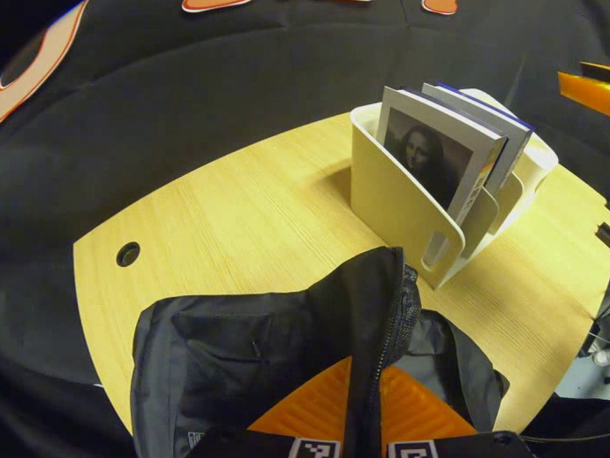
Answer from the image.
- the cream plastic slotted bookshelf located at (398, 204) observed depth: 339mm
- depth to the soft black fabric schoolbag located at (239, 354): 278mm
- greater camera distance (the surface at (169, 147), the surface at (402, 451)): the surface at (169, 147)
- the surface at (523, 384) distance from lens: 233mm
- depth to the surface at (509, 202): 345mm
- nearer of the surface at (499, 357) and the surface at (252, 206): the surface at (499, 357)
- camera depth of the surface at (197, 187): 564mm
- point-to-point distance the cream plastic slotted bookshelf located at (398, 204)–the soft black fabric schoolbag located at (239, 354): 278mm
